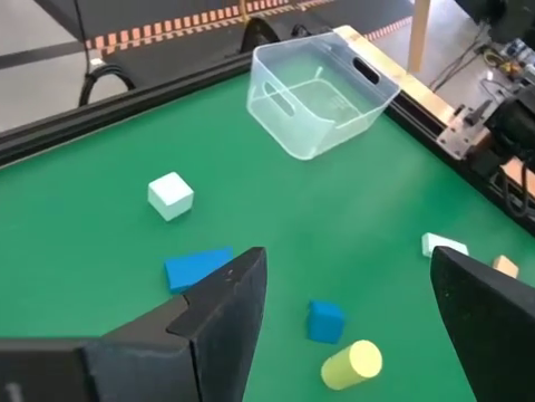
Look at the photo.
The blue block measures 3.6 centimeters across.
Comparing how far the yellow cylinder and the blue block are from the camera, the nearer is the yellow cylinder.
